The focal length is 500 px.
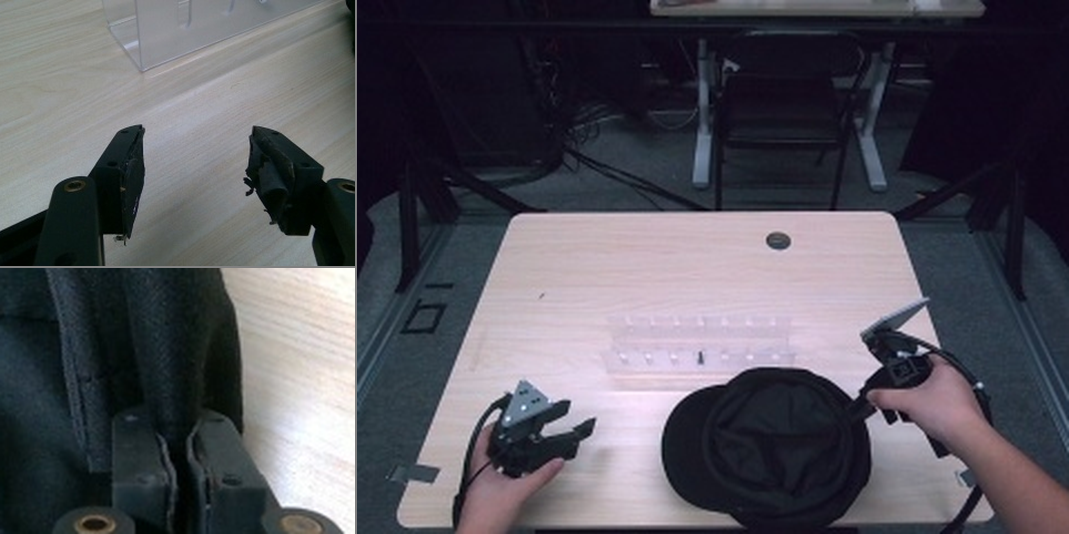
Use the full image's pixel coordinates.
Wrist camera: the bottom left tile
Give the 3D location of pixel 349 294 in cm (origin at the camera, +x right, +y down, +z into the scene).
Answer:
(5.3, -3.3, 16.4)

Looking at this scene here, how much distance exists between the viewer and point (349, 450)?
0.569 ft

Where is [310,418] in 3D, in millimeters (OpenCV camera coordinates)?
(45, 6, 175)

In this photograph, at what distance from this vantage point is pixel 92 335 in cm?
11.5

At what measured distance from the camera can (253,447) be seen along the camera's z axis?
0.184 meters

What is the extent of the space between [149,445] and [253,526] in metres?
0.025

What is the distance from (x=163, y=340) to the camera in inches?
4.28

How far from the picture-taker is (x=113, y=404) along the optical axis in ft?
0.402

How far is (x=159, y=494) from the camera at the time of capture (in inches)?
3.11

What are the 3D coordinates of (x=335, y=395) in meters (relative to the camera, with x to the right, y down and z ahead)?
(0.051, -0.002, 0.171)

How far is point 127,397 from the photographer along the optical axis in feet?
0.413

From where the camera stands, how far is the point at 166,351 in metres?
0.109

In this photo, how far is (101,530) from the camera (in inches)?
2.84
